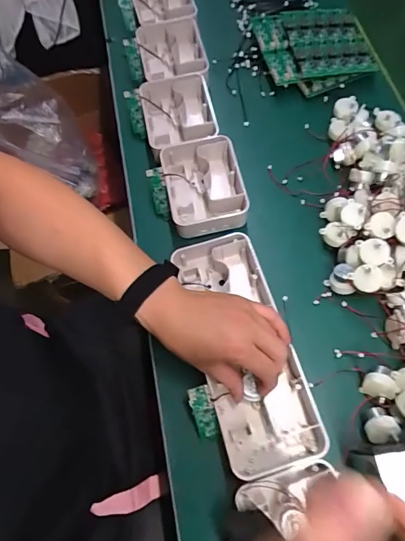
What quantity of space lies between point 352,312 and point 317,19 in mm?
480

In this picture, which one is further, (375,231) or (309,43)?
(309,43)

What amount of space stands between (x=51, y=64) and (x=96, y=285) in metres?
0.819

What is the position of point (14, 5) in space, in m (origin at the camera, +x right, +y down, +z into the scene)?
(-0.424, -0.596, 0.864)

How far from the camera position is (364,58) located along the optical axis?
0.592m

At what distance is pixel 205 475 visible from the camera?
16.42 inches

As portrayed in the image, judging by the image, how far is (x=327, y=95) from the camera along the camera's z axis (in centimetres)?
59.5

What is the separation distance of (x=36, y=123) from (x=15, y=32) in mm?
232

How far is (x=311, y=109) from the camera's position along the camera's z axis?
582mm

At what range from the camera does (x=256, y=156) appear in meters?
0.567

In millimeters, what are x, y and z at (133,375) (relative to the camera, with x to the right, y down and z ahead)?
(-96, 147, 541)

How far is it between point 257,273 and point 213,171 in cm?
19.4

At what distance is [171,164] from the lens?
543 millimetres

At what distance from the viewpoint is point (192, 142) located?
0.536m

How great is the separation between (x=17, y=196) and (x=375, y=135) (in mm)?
461

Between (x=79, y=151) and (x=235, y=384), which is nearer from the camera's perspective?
(x=235, y=384)

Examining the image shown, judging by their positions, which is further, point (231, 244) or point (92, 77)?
point (92, 77)

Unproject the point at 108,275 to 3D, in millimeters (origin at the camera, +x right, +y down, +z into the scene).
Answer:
(-91, 5, 375)

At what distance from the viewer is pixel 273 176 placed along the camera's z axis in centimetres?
55.4

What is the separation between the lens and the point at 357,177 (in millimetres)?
511

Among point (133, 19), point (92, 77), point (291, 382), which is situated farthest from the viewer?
point (92, 77)

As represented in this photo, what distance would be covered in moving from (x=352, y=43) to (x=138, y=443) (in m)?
0.677

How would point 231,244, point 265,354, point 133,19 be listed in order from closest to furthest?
1. point 265,354
2. point 231,244
3. point 133,19
